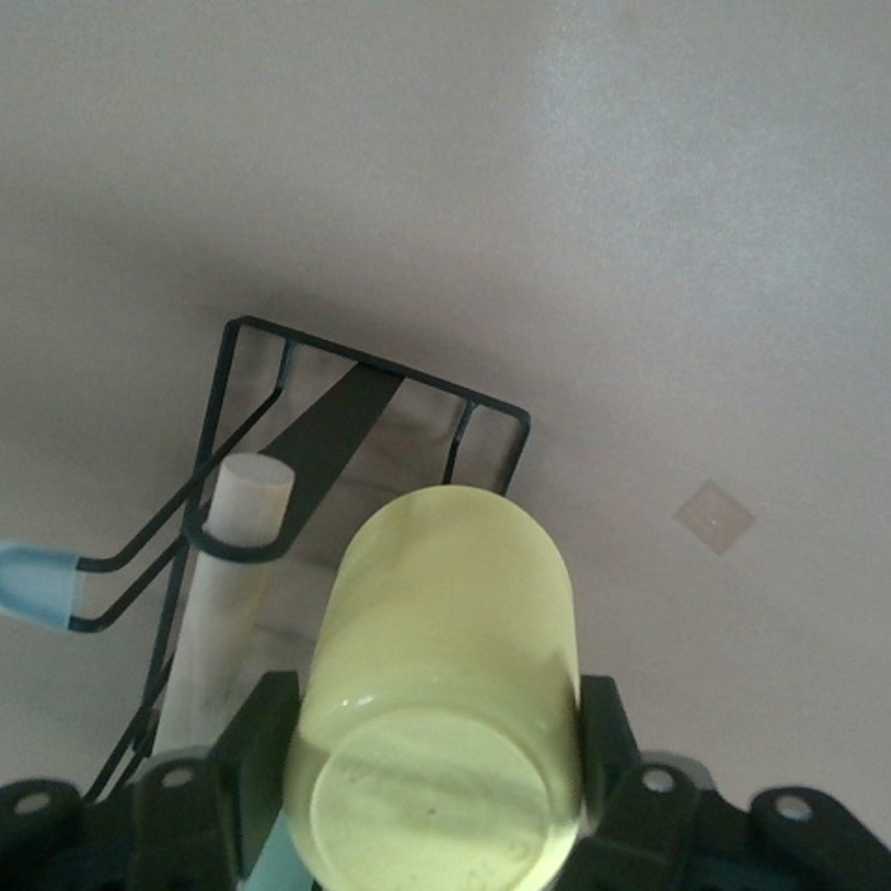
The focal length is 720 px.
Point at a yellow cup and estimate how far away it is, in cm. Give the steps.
Location: (442, 633)
Edge pixels: (307, 688), (580, 688)
Size in the image = 580 - 307 = 273 px
Actual size ~ 5.5 cm
Depth = focal length * actual size / size in the image = 720 * 5.5 / 273 = 14.5 cm
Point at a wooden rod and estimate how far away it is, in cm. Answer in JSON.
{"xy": [247, 511], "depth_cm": 13.2}
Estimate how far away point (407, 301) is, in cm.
29.2
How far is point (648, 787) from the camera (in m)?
0.111
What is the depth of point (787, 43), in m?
0.260
